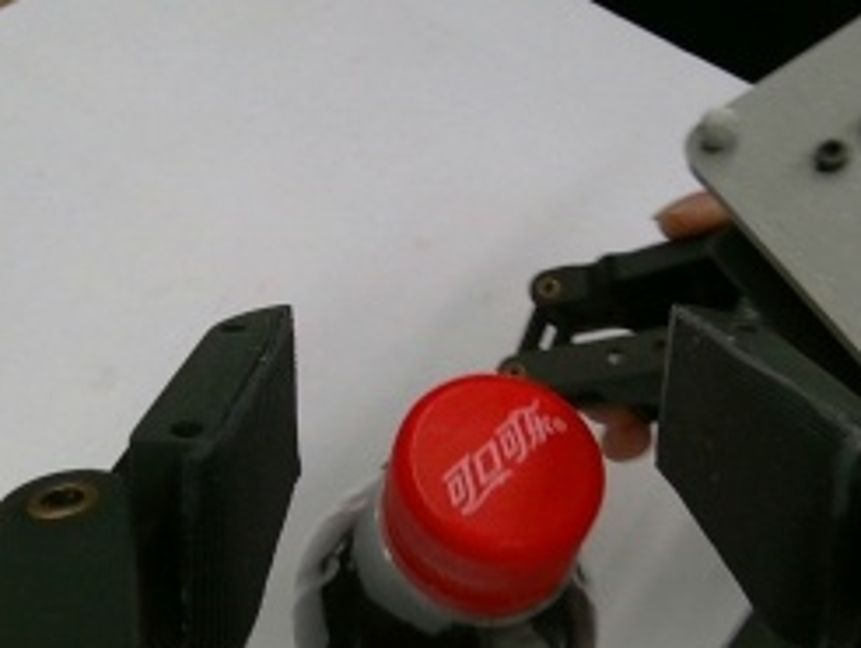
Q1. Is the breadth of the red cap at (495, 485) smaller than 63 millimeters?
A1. Yes

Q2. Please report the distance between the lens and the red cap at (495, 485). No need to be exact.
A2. Approx. 108 millimeters

